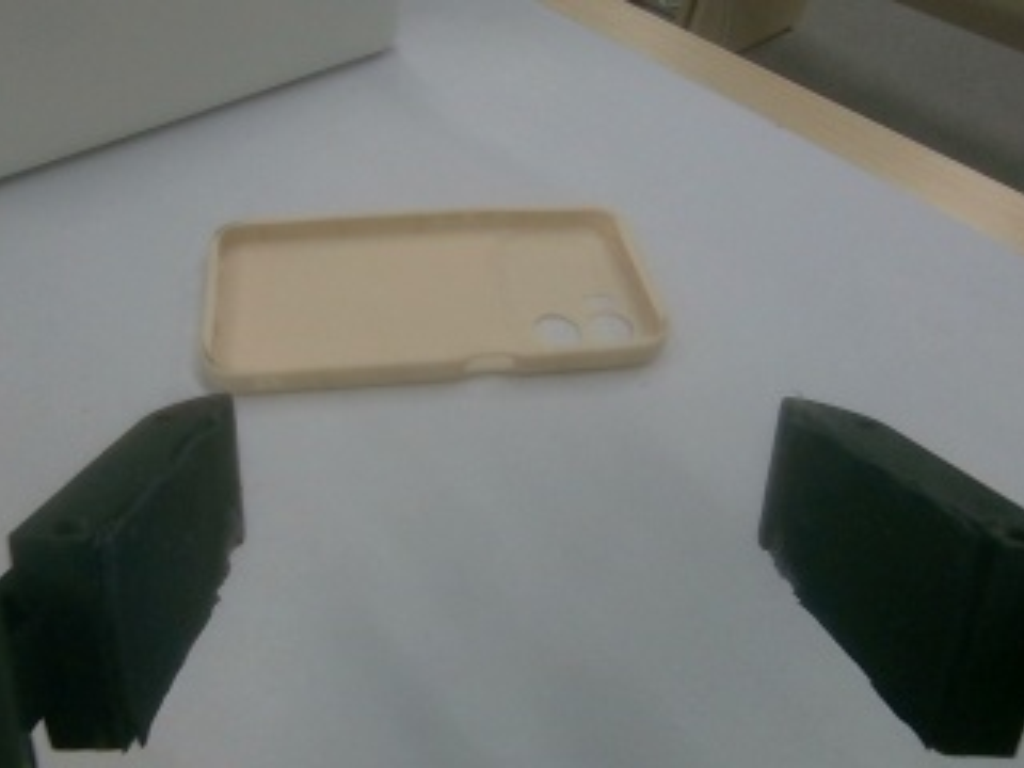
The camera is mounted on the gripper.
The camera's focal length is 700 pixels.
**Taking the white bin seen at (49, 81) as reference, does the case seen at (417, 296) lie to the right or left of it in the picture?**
right

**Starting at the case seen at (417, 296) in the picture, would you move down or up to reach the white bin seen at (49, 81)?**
up

